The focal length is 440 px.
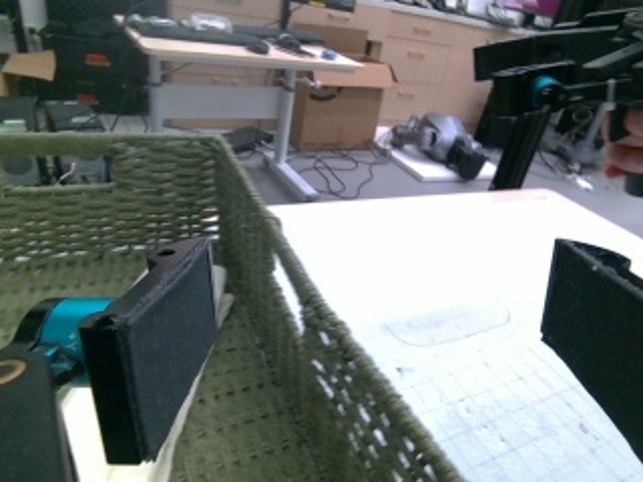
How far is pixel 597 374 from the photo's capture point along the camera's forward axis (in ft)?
0.269

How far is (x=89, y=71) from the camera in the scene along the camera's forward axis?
244.3 cm

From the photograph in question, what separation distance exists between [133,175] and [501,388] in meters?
0.358

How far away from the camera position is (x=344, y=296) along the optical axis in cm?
42.2

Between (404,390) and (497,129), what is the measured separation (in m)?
3.017

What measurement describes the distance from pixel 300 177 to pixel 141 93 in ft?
3.846

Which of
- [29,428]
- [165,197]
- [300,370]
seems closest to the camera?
[29,428]

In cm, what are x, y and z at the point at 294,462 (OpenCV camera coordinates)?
(-1.6, 13.4, 26.3)

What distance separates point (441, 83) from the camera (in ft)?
10.113

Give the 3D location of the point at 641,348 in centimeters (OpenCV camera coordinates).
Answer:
(5.4, 1.8, 7.1)

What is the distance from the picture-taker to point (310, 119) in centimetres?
248.5

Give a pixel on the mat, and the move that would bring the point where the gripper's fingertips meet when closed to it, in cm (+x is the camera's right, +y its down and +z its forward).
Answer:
[475, 332], offset (13.0, 8.0, 29.3)

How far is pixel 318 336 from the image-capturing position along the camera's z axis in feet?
0.715

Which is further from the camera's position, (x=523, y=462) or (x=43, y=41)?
(x=43, y=41)

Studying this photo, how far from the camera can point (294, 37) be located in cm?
178.5

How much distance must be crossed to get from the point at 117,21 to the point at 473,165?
6.285ft

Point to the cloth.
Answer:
[218, 302]

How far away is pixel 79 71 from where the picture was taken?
8.009 ft

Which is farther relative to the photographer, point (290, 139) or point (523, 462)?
point (290, 139)
